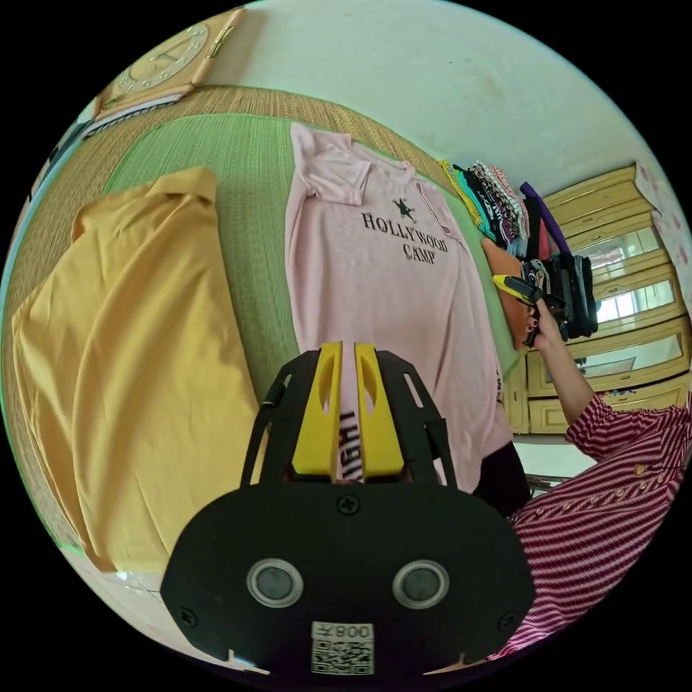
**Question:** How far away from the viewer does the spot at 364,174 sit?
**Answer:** Roughly 291 millimeters

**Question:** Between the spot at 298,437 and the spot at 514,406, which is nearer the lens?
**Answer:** The spot at 298,437

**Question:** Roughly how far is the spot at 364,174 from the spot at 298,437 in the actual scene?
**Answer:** Roughly 431 millimeters

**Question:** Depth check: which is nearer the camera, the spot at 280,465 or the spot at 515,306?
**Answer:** The spot at 280,465

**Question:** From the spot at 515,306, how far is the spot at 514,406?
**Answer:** Roughly 1023 millimeters

